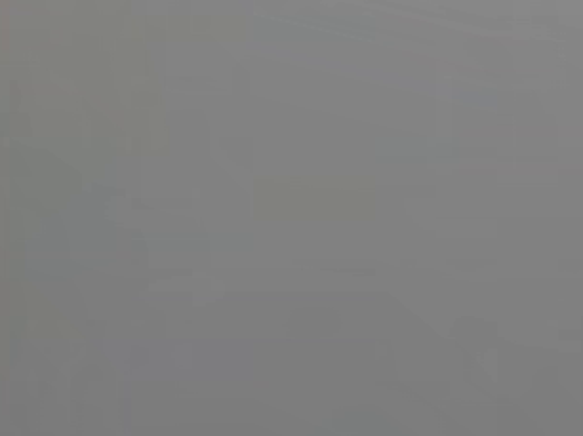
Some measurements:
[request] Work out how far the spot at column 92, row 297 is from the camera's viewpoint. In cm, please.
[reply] 67.5
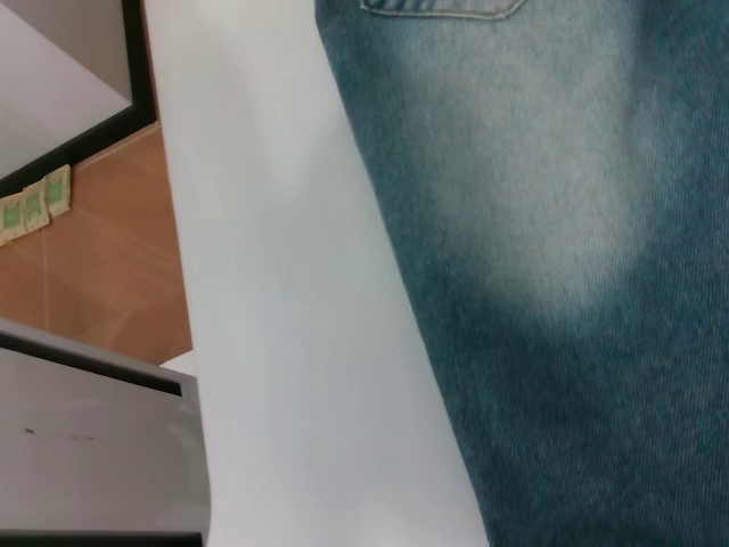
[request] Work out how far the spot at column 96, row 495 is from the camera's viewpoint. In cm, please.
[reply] 55.0
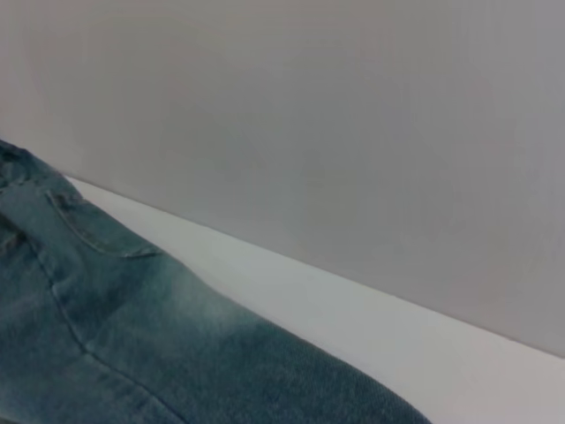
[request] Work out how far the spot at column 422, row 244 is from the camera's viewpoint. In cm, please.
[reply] 44.4
